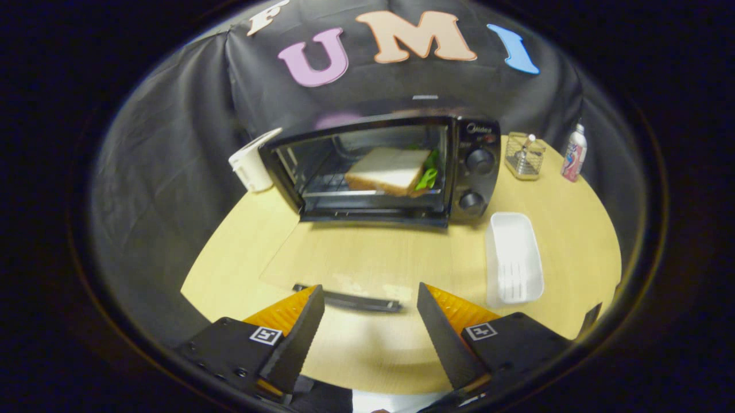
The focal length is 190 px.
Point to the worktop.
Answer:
(374, 355)

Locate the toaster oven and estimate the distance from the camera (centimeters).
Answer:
(382,169), 26.0 centimeters

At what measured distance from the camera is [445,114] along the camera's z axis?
16.6 cm

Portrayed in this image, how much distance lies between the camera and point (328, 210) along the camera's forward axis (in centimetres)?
33.2

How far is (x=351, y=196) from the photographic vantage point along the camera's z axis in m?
0.316

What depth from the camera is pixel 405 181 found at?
0.236 m

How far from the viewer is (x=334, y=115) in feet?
0.876

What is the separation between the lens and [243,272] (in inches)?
12.06

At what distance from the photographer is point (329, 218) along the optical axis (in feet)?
1.068

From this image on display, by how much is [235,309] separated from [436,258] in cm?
39.0

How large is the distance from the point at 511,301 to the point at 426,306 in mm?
143

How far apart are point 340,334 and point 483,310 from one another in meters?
0.201

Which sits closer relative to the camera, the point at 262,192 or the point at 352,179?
the point at 352,179

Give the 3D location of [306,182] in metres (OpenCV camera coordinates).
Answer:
(-0.123, -0.068, 0.333)

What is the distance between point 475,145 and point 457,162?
33 mm

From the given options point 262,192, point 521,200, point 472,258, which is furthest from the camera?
point 262,192

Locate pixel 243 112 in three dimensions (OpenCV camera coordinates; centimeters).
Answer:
(-61.2, -55.7, 60.8)

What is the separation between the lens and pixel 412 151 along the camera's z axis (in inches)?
10.89

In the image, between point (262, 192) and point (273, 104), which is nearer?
point (262, 192)
